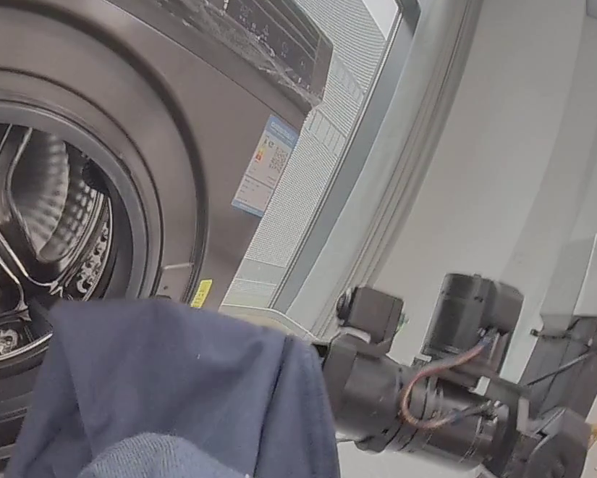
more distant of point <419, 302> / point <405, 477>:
Point <419, 302>
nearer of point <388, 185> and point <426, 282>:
Point <388, 185>
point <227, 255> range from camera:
0.45 m
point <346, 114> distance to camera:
2.07 m
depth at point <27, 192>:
0.47 m
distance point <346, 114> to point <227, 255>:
1.79 m
